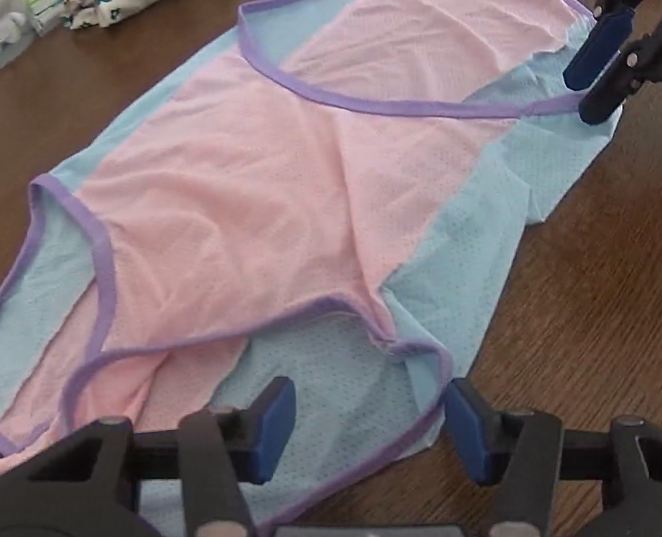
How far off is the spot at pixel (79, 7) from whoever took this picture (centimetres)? 45.6 cm.
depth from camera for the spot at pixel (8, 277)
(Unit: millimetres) 243 mm.
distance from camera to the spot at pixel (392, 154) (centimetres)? 24.4 cm.
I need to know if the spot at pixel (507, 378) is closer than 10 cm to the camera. No.
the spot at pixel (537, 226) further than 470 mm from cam No.
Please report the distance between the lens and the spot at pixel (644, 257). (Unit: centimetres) 18.6 cm.
